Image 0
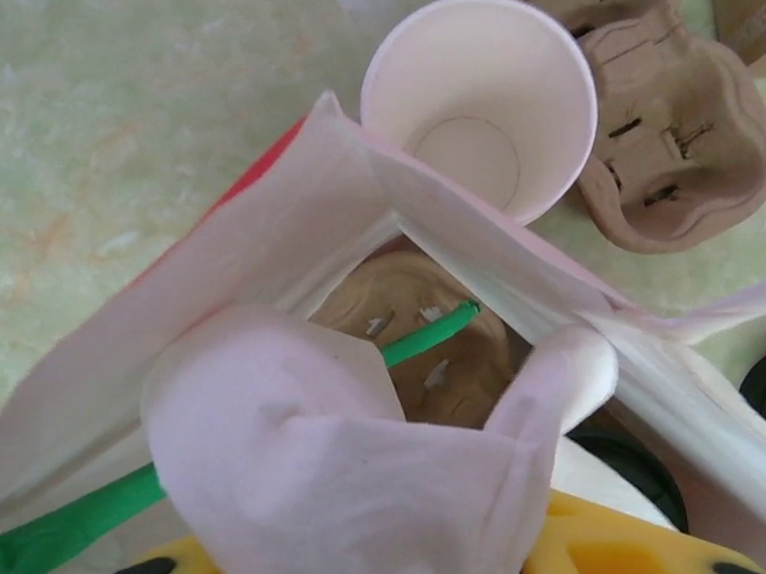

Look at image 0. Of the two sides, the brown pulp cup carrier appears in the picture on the right.
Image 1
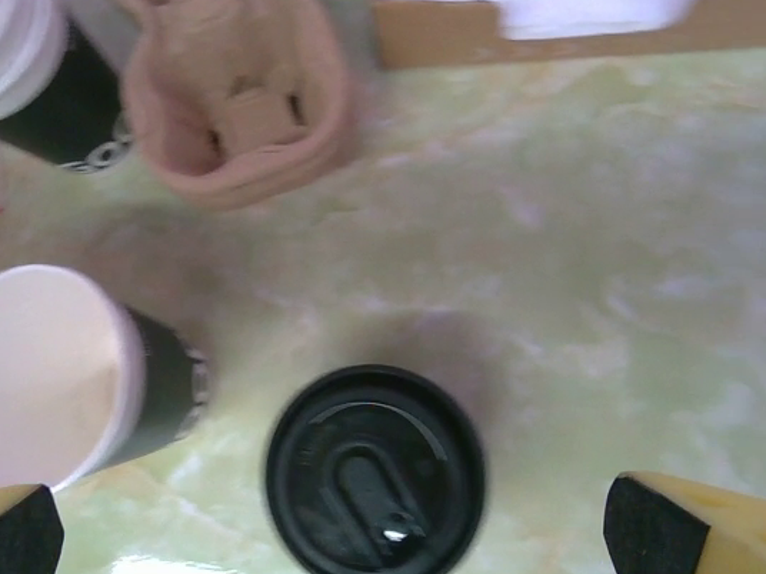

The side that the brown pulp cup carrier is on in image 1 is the left.
